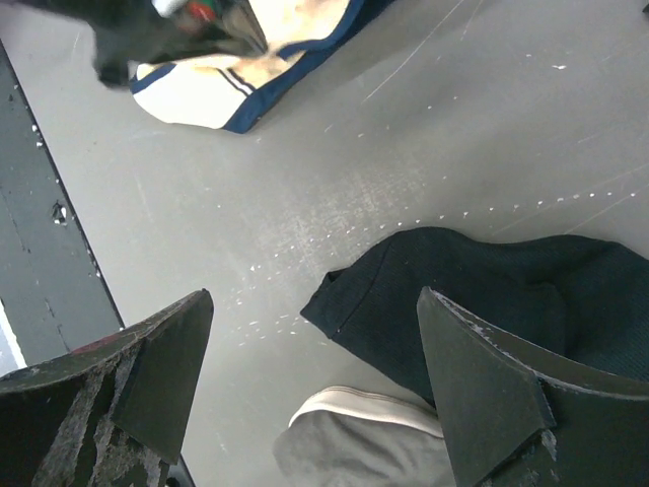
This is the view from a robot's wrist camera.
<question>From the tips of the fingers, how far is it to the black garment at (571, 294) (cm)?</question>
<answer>around 15.4 cm</answer>
